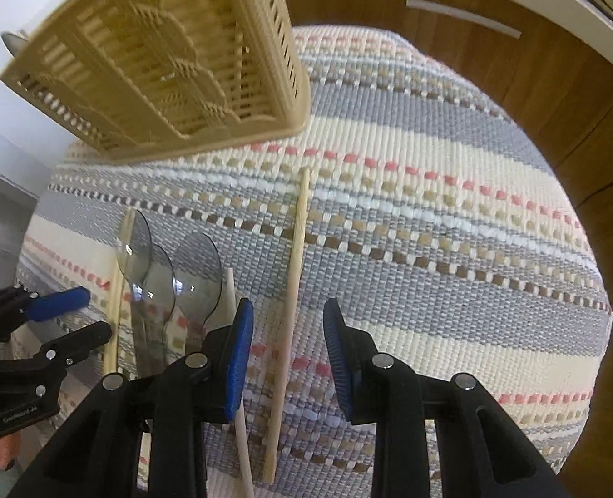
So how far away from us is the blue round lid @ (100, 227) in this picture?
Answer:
The camera can't see the blue round lid from here.
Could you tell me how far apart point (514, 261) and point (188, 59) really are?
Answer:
Estimated: 21.9cm.
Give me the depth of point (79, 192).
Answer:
It's roughly 20.8cm from the lens.
